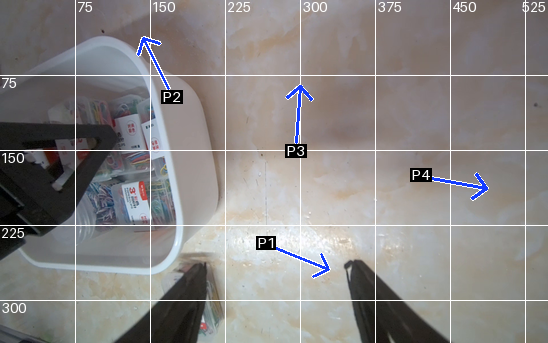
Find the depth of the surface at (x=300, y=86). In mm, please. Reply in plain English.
Measured from the camera, the surface at (x=300, y=86) is 161 millimeters away.

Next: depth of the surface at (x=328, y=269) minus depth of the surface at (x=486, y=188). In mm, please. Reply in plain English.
The distance from the camera to the surface at (x=328, y=269) minus the distance to the surface at (x=486, y=188) comes out to 43 millimeters.

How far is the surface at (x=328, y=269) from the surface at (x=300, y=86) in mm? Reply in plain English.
Straight-line distance, the surface at (x=328, y=269) to the surface at (x=300, y=86): 154 millimeters.

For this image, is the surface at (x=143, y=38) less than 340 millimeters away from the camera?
Yes

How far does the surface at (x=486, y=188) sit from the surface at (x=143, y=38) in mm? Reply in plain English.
The surface at (x=143, y=38) and the surface at (x=486, y=188) sit about 327 millimeters from each other.

